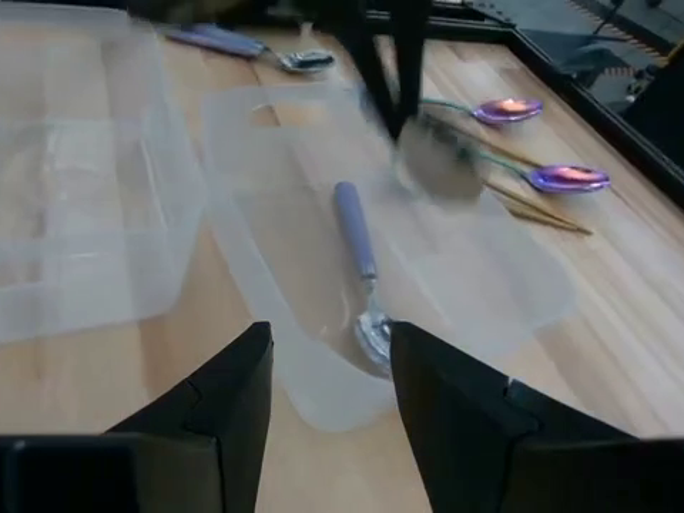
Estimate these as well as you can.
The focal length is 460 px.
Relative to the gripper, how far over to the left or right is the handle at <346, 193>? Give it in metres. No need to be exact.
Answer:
right: 0.03
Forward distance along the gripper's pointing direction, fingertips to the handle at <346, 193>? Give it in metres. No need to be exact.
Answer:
0.26
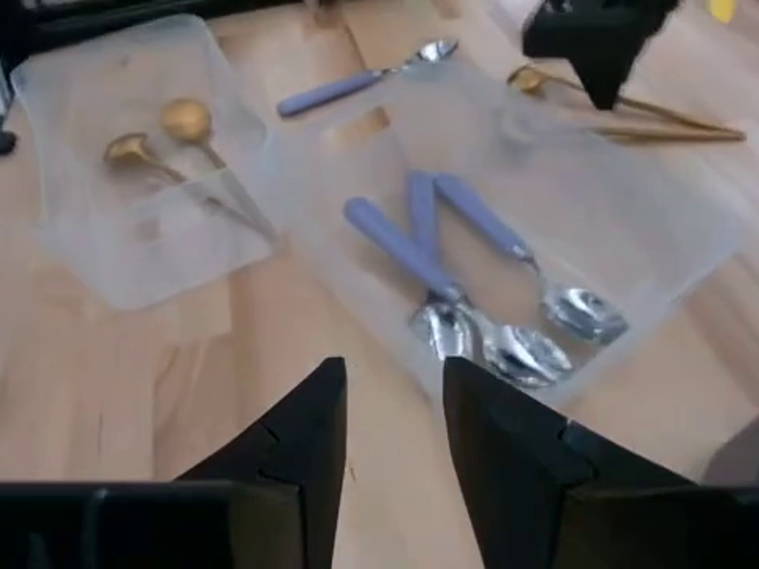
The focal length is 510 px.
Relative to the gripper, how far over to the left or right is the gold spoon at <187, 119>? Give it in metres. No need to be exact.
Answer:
left: 0.15
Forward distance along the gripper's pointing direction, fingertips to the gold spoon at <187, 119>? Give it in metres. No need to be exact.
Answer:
0.34
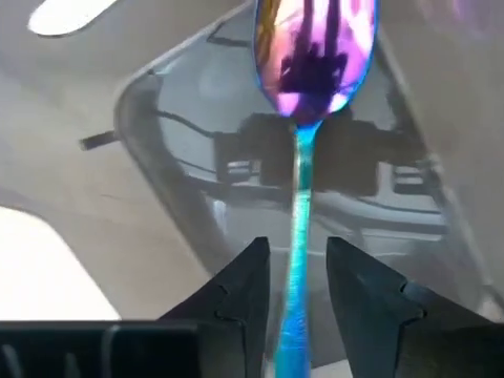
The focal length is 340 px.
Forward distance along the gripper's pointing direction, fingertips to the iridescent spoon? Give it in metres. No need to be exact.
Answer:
0.03
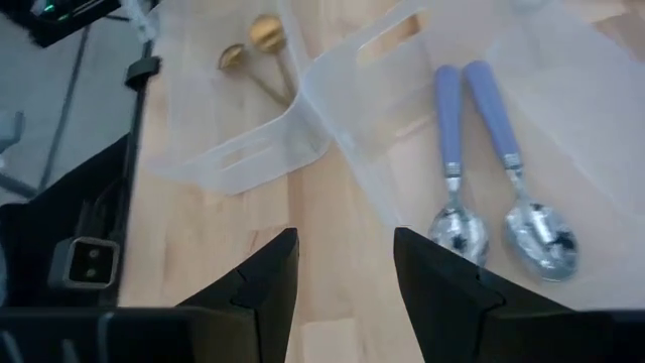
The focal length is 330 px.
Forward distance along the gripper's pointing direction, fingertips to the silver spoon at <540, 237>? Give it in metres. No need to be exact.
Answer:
0.08
